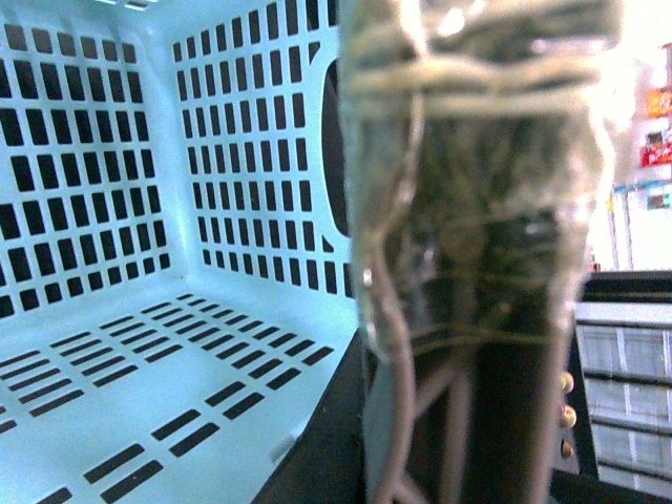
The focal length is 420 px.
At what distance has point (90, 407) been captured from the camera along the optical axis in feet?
0.746

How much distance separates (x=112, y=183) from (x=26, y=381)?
147mm

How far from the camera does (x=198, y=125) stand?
32.5 centimetres

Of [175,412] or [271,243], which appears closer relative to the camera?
[175,412]

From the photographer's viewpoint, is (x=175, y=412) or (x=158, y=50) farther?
(x=158, y=50)

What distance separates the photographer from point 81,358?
0.271m

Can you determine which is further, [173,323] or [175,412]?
[173,323]

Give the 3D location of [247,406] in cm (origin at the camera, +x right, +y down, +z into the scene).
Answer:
(-4.8, 8.1, 22.8)

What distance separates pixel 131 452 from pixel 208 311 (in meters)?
0.140

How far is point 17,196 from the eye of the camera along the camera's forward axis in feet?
0.874

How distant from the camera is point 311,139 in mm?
281

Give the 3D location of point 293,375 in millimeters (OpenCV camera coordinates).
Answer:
(-25, 71, 252)

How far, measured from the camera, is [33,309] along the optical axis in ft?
0.924

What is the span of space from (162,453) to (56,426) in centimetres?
6.4

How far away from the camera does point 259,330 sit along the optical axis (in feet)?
0.989

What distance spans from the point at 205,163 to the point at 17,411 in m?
0.203

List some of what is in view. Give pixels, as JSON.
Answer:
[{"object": "handles", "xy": [338, 158]}]

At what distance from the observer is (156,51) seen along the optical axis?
31.5 cm
